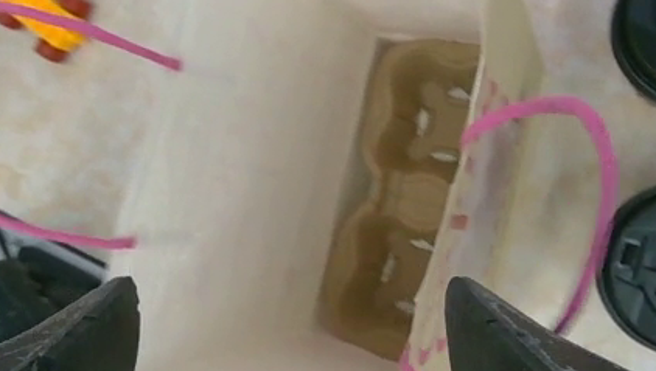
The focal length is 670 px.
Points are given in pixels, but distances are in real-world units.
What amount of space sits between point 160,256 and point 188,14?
0.100 m

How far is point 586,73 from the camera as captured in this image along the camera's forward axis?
0.461 m

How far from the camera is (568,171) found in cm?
46.3

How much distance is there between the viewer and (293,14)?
33.4 cm

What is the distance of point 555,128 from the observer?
0.467 meters

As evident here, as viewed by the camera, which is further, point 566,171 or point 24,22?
point 24,22

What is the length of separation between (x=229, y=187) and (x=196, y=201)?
0.026m

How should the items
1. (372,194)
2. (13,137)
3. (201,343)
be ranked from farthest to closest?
(13,137) > (372,194) > (201,343)

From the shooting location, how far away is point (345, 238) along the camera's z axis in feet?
1.532

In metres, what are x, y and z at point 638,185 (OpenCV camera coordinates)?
(0.204, 0.000, 0.447)

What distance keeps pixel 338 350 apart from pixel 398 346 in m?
0.044

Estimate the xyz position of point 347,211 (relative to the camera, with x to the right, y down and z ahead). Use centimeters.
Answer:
(1.3, 1.9, 47.1)

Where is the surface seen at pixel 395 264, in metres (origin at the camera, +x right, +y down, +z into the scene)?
(0.048, 0.057, 0.483)

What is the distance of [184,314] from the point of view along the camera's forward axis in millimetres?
307

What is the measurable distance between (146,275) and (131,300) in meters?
0.142

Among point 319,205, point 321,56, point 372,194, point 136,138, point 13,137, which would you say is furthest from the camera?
point 13,137

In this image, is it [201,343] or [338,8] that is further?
[338,8]

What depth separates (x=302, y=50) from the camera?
356 millimetres

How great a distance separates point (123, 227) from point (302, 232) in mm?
161

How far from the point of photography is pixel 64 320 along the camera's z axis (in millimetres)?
111

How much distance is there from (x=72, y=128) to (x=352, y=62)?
307 millimetres

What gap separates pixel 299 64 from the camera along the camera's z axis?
0.357 metres

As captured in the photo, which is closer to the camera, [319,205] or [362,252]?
[319,205]
